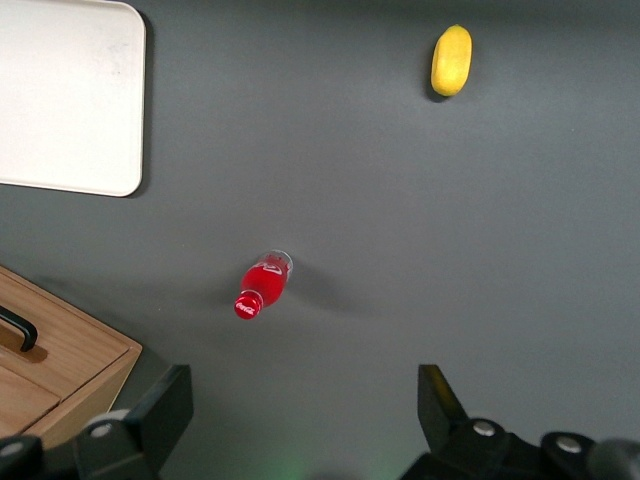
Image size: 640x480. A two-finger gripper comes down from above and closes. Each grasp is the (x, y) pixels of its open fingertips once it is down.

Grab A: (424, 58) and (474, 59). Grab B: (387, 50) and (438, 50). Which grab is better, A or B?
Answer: A

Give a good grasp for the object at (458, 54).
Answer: [[424, 58], [473, 65]]

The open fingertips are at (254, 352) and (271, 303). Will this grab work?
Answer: No

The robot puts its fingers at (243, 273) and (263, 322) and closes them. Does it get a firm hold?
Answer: Yes

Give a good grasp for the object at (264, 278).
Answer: [[237, 282], [274, 305]]

